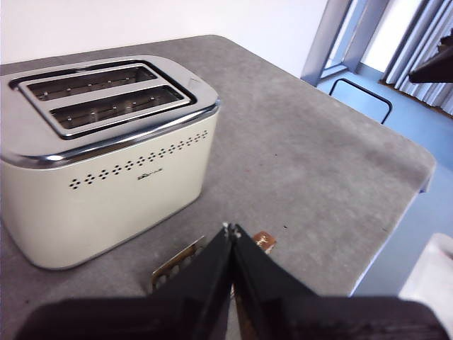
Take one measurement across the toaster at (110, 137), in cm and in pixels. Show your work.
Real size: about 23.6 cm
Endpoints: (110, 59), (110, 248)
Apparent size = 248 - 59 = 189 px
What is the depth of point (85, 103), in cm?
33.0
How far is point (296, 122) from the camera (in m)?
0.761
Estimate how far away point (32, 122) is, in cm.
28.8
